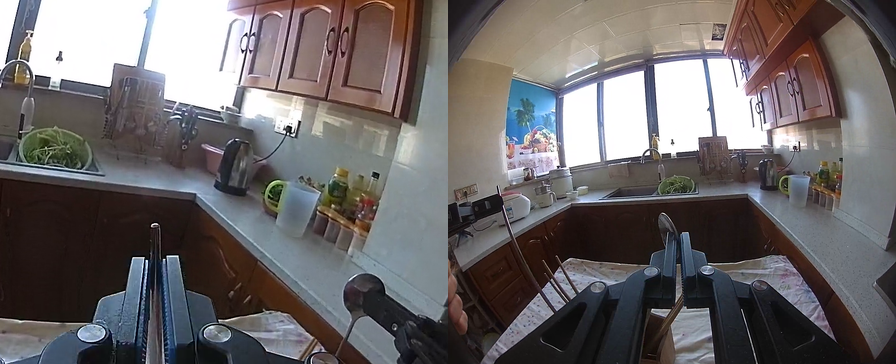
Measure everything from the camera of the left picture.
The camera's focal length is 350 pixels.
Tell which is farther away: the spoon at (359, 296) or the spot at (188, 78).
The spot at (188, 78)
the camera and the spot at (313, 163) less than 100 centimeters apart? (yes/no)
No
Work out how far the spot at (200, 198) is from the camera's viewpoint. I need it in centimeters.
128 centimeters
Who is nearer to the camera, the spot at (85, 280) or the spot at (236, 81)?
The spot at (85, 280)
Give me the direct distance from the spot at (89, 11) to the spoon at (359, 296). I need it in centimeters.
183 centimeters
Quick sanity check: the spot at (89, 11) more than 70 centimeters out from the camera? (yes/no)
Yes
camera to the spot at (32, 7) distance pls
I need it in centimeters.
141 centimeters
